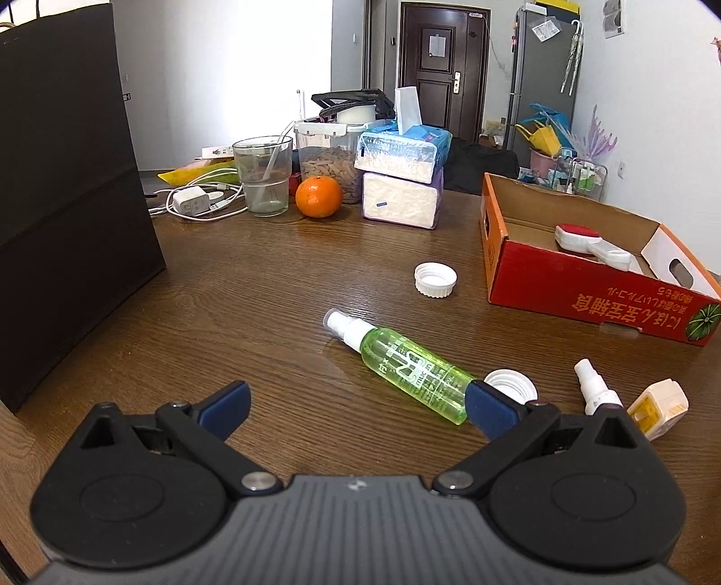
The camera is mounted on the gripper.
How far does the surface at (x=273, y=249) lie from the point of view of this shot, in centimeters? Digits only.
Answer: 38.7
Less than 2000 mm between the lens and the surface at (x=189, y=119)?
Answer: no
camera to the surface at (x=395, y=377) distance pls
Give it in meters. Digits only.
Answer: 0.217
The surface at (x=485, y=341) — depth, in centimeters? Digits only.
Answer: 27.0
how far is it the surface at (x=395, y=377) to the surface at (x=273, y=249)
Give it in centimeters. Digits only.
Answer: 23.8
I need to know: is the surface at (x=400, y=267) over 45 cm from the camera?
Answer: no
